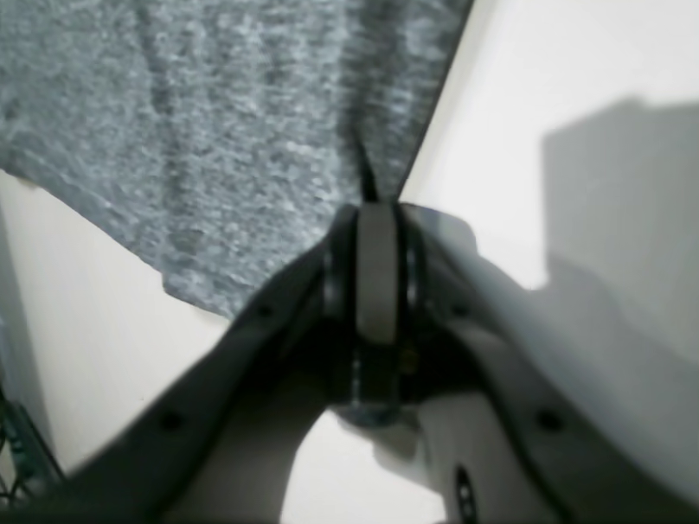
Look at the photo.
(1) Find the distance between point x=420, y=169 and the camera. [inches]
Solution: 4.5 in.
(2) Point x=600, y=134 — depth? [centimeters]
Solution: 8.8 cm.
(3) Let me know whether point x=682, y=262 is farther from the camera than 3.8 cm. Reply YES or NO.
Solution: YES.
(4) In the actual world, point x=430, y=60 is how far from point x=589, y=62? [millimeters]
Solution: 36 mm.
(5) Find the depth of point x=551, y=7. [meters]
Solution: 0.087 m.
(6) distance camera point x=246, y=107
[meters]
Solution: 0.158 m.
